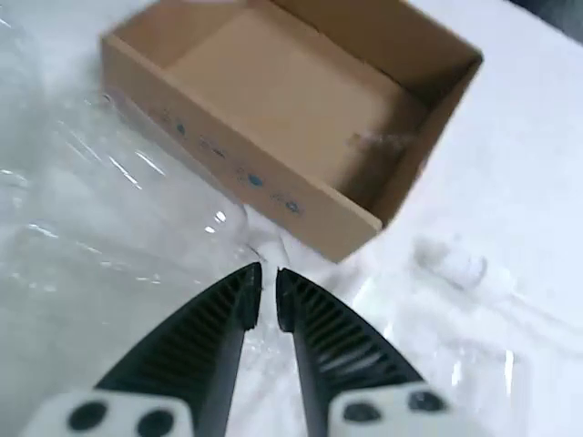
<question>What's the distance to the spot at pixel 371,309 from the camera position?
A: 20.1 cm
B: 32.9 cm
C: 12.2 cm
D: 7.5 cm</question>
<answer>A</answer>
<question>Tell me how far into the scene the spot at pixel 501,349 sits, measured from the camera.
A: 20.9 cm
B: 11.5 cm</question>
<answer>A</answer>
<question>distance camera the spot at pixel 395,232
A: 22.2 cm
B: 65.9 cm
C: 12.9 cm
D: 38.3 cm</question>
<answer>A</answer>
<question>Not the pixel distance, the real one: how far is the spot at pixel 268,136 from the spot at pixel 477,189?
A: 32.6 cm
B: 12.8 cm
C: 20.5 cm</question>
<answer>B</answer>
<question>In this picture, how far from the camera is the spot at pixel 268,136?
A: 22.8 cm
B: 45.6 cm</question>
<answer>A</answer>
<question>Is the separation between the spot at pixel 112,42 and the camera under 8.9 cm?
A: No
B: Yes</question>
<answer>A</answer>
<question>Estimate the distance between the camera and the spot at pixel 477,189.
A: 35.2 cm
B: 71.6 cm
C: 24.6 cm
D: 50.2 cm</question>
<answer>C</answer>
